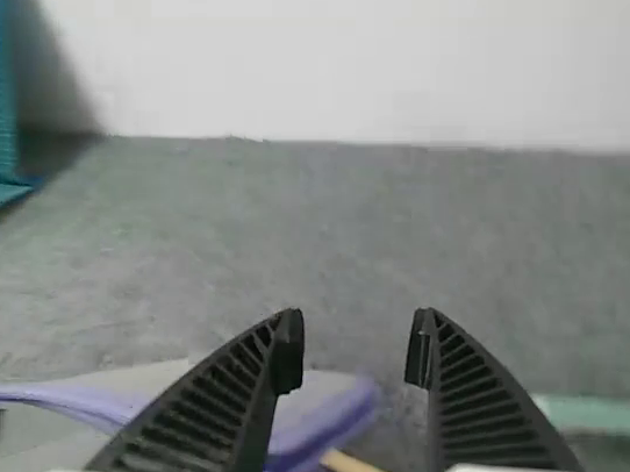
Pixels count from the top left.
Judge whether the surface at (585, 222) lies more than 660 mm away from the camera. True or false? False.
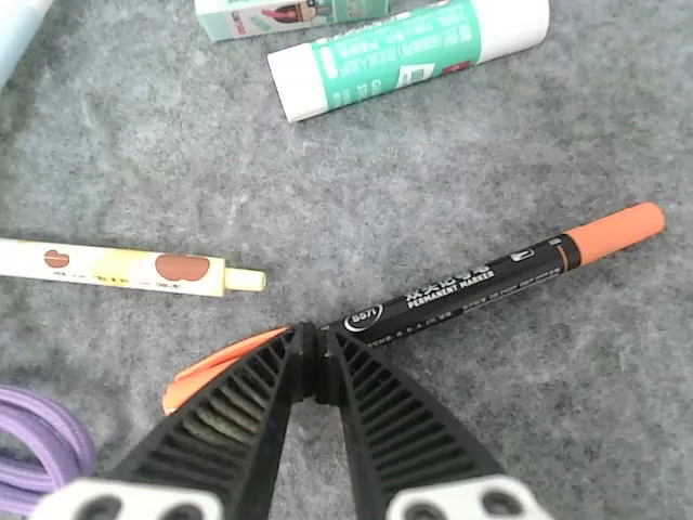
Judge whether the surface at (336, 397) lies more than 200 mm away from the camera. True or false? False.
